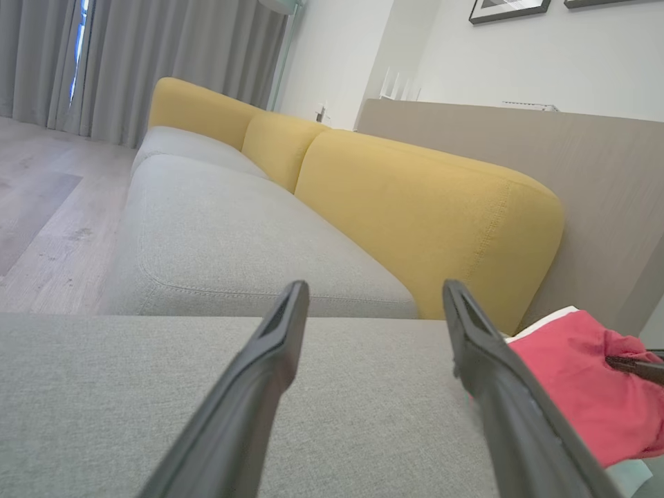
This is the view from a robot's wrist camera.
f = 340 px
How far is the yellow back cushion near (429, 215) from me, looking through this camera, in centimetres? I'd estimate 82.0 cm.
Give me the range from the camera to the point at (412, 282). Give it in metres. 0.829 m, roughly.
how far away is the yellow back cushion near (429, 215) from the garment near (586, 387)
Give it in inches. I get 23.0 in.
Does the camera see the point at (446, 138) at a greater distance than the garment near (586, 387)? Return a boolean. True
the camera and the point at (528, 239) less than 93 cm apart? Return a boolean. True
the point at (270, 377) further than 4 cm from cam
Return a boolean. True
